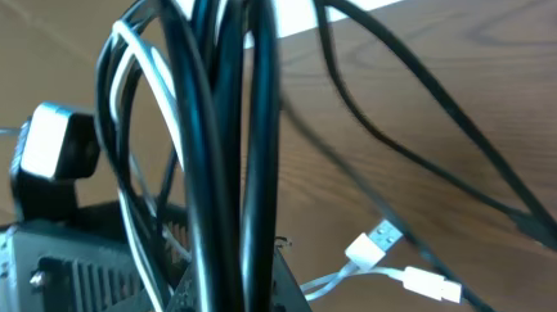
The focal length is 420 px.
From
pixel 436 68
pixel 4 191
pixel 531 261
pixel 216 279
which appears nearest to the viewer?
pixel 216 279

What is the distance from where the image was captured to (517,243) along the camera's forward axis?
35.8cm

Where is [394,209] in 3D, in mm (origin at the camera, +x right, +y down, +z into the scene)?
(119, 56, 456)

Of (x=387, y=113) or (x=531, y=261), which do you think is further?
(x=387, y=113)

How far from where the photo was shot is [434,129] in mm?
478

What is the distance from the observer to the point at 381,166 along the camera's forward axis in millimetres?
503

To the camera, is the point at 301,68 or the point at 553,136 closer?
the point at 553,136

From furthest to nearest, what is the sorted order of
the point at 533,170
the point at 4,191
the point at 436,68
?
the point at 4,191, the point at 436,68, the point at 533,170

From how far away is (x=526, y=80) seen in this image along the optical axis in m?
0.43

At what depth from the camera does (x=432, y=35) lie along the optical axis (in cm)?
56.1

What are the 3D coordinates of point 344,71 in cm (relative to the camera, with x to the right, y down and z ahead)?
(10.0, -13.3, 66.2)

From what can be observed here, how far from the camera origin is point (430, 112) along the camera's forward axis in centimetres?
49.5

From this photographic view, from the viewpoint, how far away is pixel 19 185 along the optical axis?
220 mm

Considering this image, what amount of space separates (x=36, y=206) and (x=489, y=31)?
49.4cm

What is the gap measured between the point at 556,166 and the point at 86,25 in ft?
2.97

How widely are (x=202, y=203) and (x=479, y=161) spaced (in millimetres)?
414

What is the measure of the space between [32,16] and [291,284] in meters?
0.98

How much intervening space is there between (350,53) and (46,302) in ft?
1.94

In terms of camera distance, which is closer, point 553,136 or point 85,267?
point 85,267

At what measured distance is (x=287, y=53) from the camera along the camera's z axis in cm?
84.0

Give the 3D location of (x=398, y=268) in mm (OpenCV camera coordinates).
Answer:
(111, 107, 416)

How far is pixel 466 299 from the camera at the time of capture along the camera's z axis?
1.175ft

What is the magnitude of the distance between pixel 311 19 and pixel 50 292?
28.29 inches
